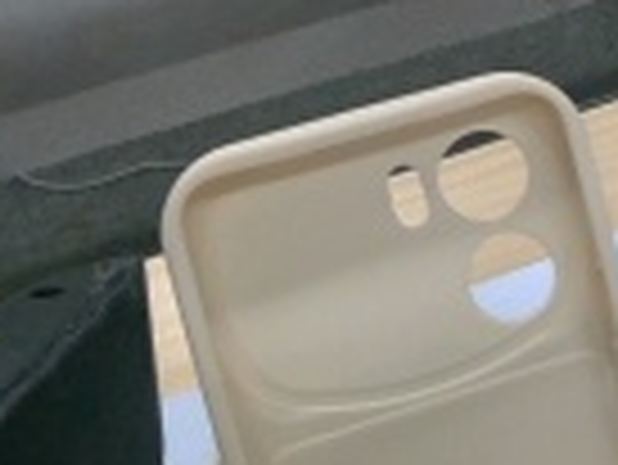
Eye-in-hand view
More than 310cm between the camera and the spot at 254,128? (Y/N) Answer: N.
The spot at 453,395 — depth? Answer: About 19.6cm from the camera.
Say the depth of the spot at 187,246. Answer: The camera is 18.4cm from the spot at 187,246.
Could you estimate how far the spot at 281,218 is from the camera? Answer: It's about 19.0cm away.
